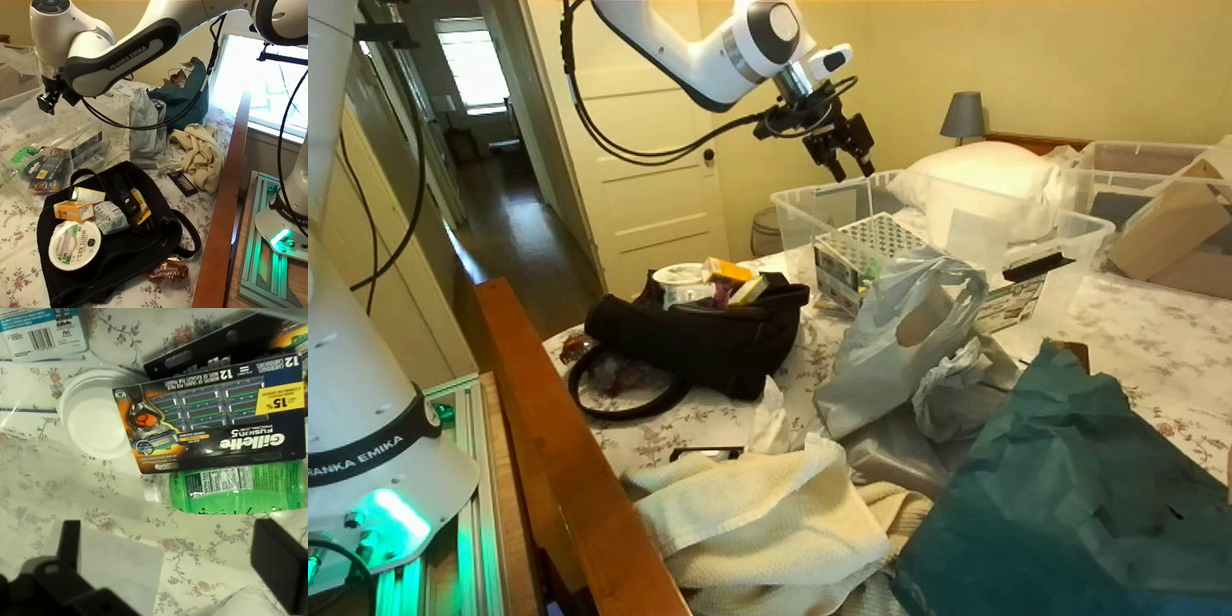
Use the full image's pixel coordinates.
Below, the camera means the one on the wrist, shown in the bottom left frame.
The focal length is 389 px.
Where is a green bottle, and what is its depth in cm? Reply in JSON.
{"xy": [238, 488], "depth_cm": 47.9}
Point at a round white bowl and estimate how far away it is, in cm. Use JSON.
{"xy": [95, 419], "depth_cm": 50.2}
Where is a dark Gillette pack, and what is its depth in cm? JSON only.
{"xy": [212, 425], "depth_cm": 44.4}
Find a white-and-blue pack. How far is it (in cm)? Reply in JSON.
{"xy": [42, 329], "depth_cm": 43.6}
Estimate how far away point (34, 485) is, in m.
0.672
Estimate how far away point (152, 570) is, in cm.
53.7
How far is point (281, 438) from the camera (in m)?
0.428
